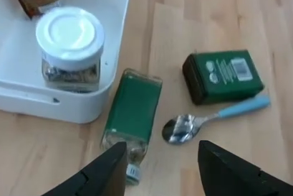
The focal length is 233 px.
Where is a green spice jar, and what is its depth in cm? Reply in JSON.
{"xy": [129, 115], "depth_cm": 21.2}
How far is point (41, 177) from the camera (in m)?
0.217
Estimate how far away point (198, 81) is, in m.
0.264
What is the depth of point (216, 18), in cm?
35.1
